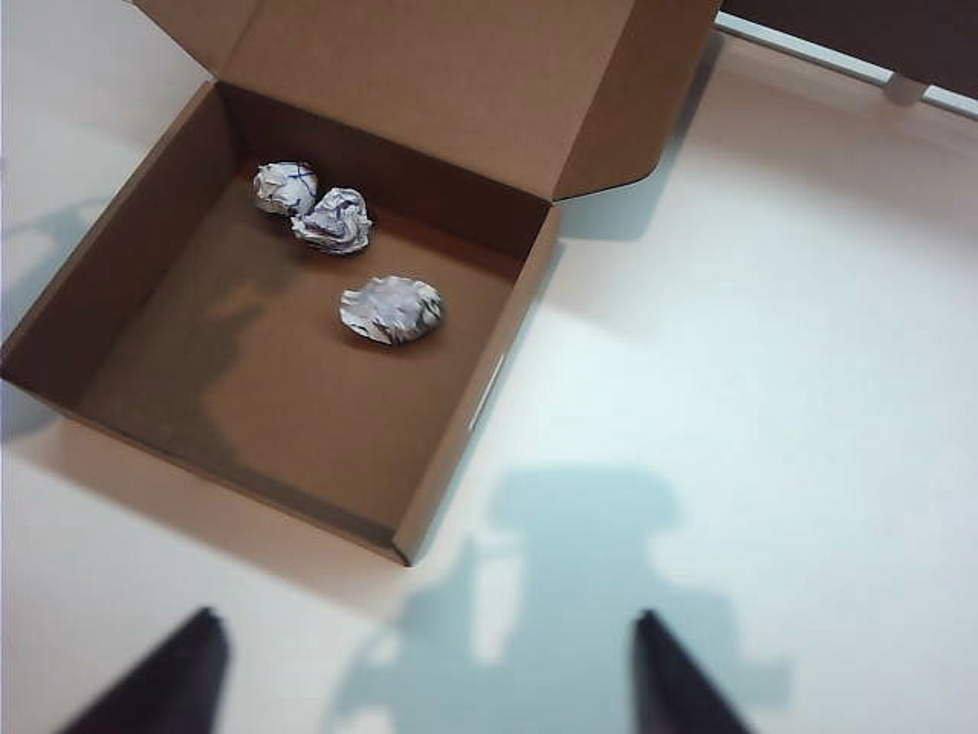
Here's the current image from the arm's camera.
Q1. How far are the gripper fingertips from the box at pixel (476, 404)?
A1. 8.7 inches

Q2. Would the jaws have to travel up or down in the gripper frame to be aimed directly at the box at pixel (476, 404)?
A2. down

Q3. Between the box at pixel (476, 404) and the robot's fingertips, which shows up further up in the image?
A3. the box at pixel (476, 404)

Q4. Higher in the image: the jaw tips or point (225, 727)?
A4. the jaw tips

